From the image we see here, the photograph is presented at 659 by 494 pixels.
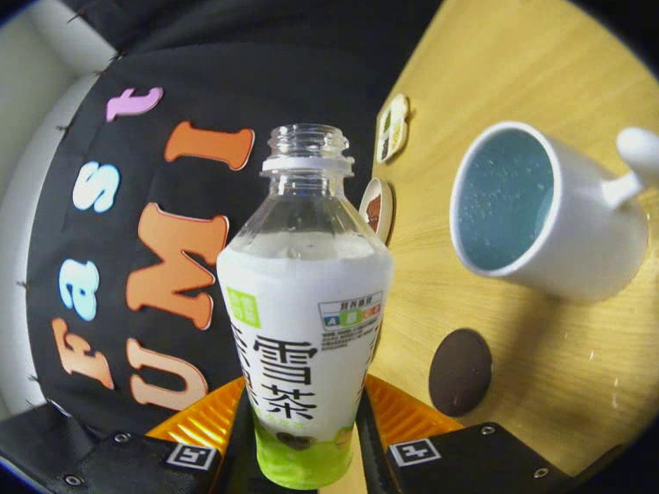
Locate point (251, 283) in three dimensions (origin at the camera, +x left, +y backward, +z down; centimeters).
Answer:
(2.1, -7.5, 1.1)

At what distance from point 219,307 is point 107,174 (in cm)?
71.3

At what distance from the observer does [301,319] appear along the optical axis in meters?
0.08

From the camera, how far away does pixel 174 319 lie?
71.7cm

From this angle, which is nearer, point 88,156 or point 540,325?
point 540,325

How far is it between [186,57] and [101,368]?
1505 mm

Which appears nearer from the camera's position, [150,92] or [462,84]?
[462,84]

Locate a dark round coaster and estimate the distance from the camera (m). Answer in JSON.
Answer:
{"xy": [460, 372], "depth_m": 0.222}

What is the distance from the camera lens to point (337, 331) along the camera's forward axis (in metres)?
0.08

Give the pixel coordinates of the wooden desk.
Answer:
(522,70)

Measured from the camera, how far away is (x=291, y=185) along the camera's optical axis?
0.09m

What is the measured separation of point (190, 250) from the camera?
74.6 centimetres

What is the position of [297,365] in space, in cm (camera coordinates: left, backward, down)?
(0.9, -8.2, 4.2)

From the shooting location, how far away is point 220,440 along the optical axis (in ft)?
0.24

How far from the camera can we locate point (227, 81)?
850 millimetres

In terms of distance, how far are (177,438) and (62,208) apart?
1.25m

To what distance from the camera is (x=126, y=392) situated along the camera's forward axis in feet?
2.21

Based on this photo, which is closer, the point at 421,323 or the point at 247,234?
the point at 247,234

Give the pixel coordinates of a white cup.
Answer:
(548, 218)

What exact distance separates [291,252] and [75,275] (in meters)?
1.11

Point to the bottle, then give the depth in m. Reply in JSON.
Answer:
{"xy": [305, 305], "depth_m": 0.075}
